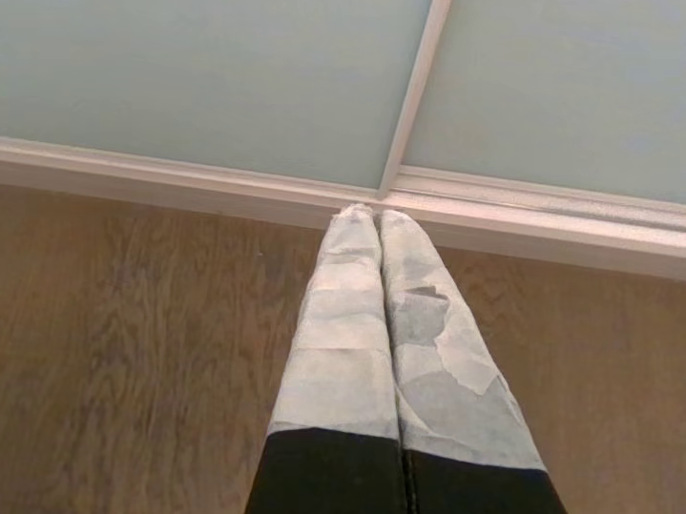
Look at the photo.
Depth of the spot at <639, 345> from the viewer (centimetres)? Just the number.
77
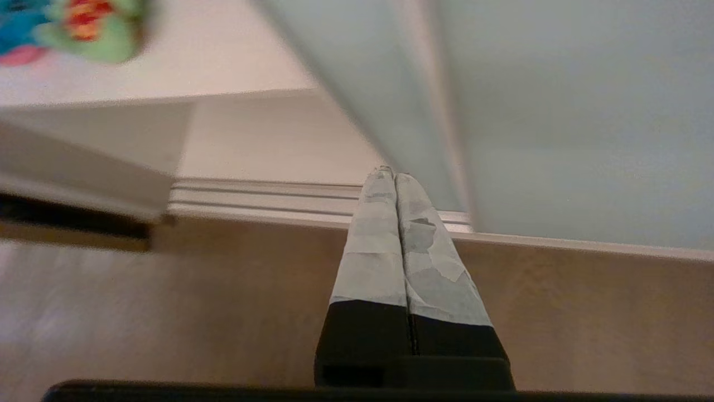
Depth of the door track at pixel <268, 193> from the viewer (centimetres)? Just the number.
93
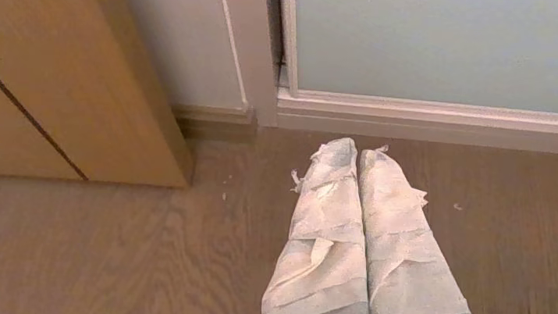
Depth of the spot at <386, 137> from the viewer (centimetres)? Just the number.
79
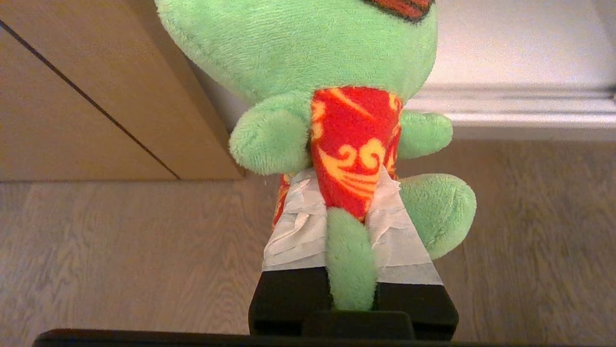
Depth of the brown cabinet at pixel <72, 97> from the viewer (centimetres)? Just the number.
44
